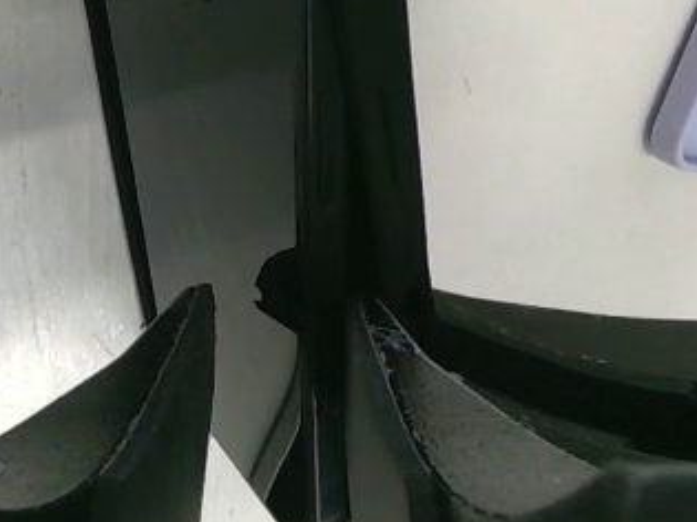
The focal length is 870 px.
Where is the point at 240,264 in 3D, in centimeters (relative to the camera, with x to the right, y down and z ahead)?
(-1.9, 0.0, 14.7)

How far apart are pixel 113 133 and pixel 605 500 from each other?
14.1 cm

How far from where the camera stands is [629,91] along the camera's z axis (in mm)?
242

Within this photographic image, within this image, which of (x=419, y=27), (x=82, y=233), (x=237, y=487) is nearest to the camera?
(x=82, y=233)

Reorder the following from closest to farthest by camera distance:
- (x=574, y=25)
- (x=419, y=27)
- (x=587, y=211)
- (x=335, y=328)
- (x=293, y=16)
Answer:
(x=293, y=16) → (x=335, y=328) → (x=419, y=27) → (x=574, y=25) → (x=587, y=211)

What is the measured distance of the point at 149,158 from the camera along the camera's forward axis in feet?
0.52

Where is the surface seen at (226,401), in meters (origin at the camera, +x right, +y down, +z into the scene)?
(-0.024, 0.027, 0.171)

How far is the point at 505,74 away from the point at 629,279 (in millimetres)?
111

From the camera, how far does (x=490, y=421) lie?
3.59 inches

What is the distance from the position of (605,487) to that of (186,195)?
0.413ft

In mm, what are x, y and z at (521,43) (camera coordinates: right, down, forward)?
(41, -52, 209)

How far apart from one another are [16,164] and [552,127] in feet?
0.46

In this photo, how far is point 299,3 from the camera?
0.11 metres

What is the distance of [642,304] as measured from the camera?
308mm

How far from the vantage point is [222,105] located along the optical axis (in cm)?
13.3

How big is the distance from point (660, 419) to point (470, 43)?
0.10 metres

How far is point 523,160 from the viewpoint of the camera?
0.764ft

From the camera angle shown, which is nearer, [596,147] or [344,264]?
[344,264]

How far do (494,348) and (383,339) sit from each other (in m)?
0.03

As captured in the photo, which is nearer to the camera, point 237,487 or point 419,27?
point 419,27

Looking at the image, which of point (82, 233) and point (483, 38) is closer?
point (82, 233)

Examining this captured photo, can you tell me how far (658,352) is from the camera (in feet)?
0.45

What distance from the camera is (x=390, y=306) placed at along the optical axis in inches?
5.26
